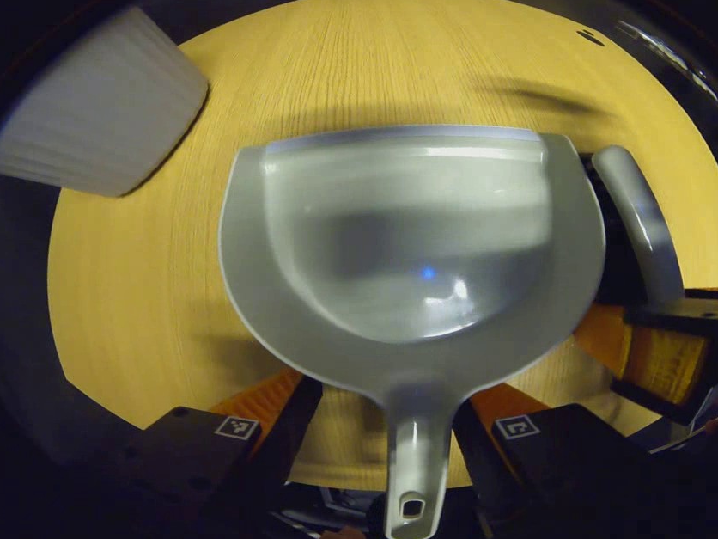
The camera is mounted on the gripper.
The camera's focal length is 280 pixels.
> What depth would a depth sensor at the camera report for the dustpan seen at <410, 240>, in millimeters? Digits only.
136
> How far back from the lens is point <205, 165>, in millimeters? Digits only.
161
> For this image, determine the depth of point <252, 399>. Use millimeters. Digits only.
101
